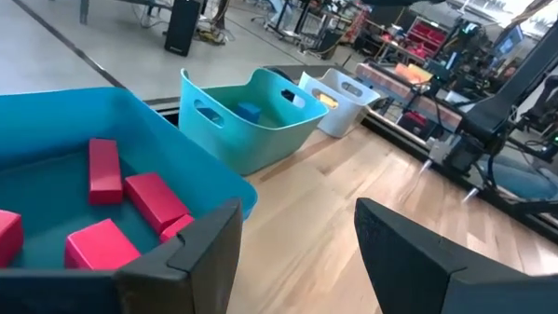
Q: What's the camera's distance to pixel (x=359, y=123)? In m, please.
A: Depth: 0.680 m.
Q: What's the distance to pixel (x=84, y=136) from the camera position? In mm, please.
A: Its depth is about 284 mm.
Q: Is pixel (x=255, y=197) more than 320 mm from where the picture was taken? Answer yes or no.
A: no
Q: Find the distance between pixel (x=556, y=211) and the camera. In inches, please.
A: That's 22.9 in.
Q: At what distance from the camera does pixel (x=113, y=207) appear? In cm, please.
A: It's roughly 25.3 cm from the lens.
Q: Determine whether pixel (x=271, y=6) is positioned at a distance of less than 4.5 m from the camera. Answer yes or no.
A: no
